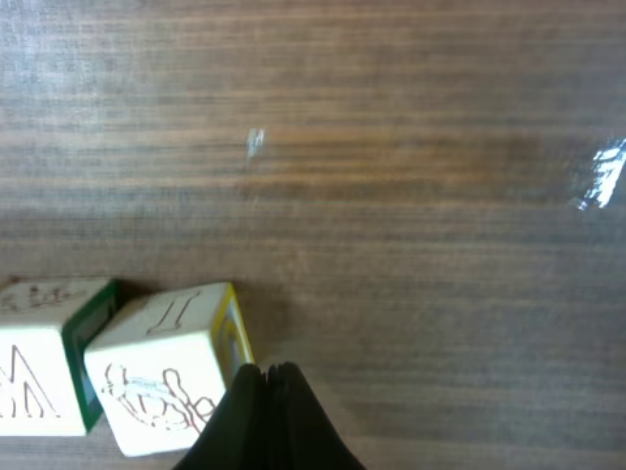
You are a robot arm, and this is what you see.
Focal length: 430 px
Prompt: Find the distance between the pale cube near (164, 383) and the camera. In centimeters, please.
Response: 9.2

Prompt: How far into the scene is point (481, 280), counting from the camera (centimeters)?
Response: 11.6

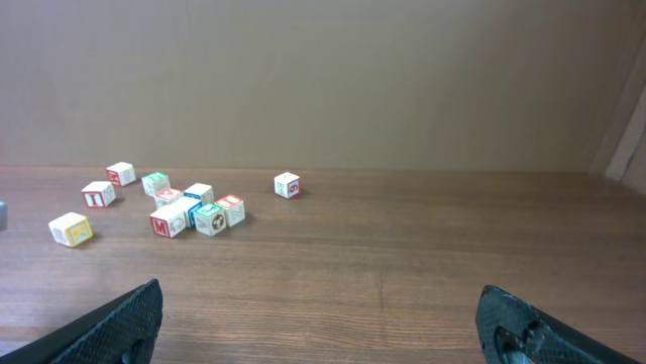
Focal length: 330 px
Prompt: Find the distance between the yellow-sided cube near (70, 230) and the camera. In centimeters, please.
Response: 40.6

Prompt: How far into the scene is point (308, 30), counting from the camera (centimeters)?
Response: 53.9

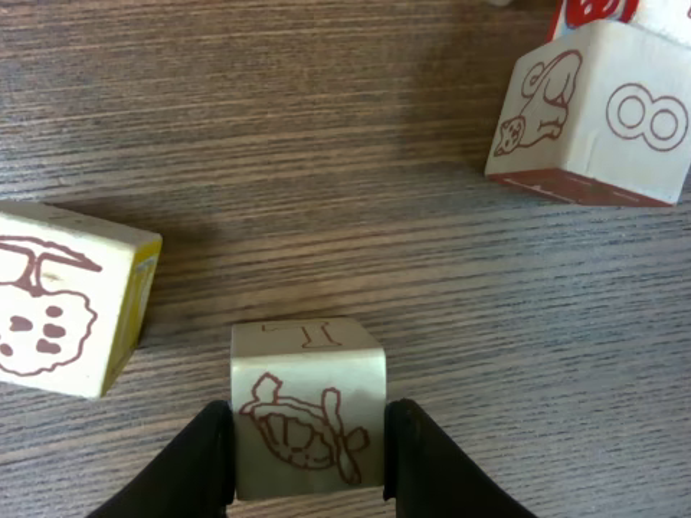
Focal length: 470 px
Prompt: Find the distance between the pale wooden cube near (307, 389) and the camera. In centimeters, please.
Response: 8.9

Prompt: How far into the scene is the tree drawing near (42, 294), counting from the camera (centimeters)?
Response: 7.8

